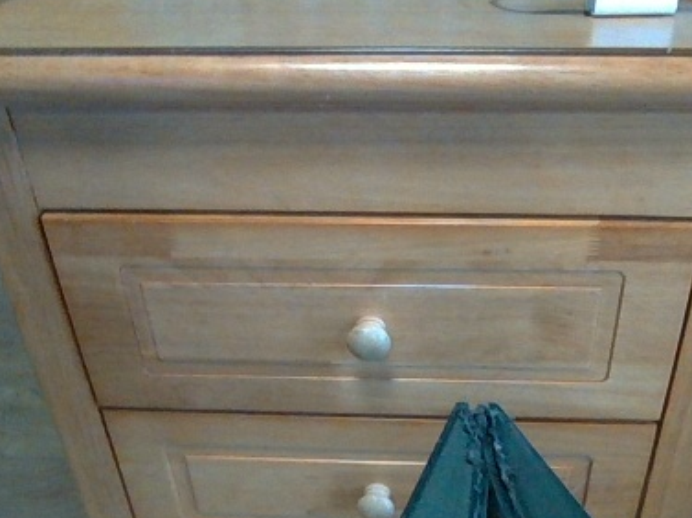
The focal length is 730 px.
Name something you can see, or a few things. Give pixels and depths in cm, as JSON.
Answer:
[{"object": "drawer", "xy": [369, 313], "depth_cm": 43.6}]

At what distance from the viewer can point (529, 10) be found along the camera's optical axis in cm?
41.4

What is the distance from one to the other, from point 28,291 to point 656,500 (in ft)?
1.44

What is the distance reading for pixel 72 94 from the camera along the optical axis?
375 millimetres

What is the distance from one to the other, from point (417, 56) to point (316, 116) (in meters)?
0.06

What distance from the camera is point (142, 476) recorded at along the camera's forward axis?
544 millimetres

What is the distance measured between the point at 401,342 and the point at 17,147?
0.24 m

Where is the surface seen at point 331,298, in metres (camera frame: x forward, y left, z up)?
(0.433, 0.008, -0.023)

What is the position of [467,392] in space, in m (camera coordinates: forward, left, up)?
(0.461, -0.077, -0.085)

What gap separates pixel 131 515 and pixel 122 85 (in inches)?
13.79

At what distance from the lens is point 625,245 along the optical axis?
15.44 inches

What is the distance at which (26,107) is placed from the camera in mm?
394

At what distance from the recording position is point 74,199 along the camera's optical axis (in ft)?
1.39

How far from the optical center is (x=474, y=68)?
344 mm

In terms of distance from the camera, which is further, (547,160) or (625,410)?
(625,410)

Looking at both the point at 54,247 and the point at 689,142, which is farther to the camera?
the point at 54,247

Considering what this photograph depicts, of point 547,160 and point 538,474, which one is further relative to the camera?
point 547,160

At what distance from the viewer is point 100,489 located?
0.56 m
